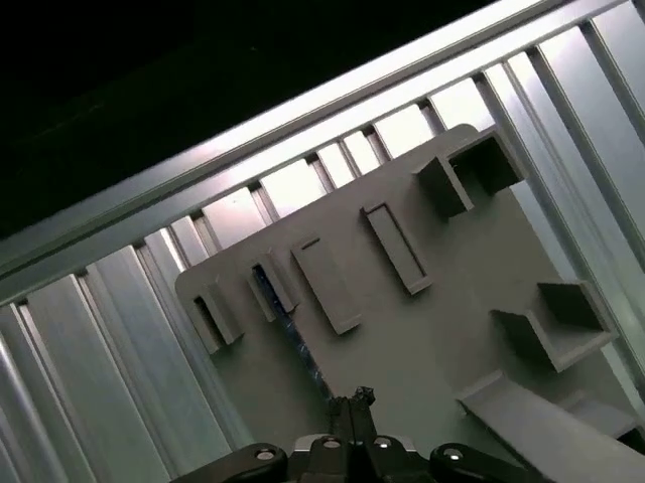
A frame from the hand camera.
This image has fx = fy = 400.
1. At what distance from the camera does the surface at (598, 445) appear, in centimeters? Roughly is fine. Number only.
14
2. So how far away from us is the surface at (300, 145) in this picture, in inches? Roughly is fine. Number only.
10
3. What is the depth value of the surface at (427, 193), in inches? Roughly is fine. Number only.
10
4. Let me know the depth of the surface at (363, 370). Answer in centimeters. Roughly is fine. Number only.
24
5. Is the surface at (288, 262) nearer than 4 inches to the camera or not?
No
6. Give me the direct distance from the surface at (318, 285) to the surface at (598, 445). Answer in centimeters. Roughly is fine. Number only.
14
